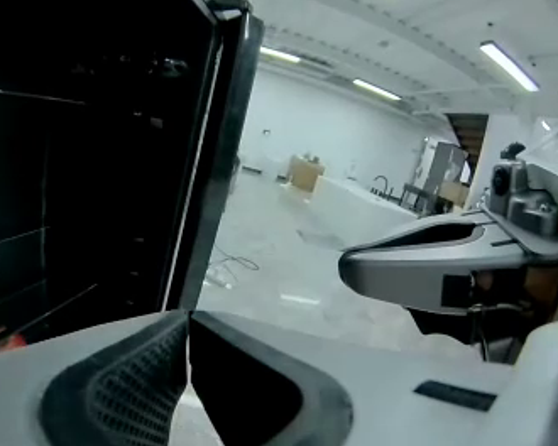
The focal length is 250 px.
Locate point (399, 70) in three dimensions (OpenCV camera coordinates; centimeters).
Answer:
(258.5, -287.2, 469.9)

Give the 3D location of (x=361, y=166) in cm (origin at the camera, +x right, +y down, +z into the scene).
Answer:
(189.4, -123.8, 596.3)

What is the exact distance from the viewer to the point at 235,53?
30.3cm

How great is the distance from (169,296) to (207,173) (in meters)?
0.23

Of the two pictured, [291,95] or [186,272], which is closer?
[186,272]

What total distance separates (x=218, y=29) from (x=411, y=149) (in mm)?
6923

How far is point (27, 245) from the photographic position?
0.36m

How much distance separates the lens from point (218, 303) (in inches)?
56.81

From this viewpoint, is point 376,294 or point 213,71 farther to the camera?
point 213,71

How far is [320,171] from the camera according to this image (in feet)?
17.59

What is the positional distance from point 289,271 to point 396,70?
4.85 m

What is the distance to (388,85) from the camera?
5221 millimetres

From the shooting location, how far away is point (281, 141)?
543.6 centimetres

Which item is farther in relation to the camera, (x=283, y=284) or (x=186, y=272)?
(x=283, y=284)

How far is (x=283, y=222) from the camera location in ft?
10.54

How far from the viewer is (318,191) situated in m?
3.87

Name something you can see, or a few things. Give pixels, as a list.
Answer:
- open mini fridge (51, 97)

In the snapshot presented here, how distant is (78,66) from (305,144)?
18.333 feet
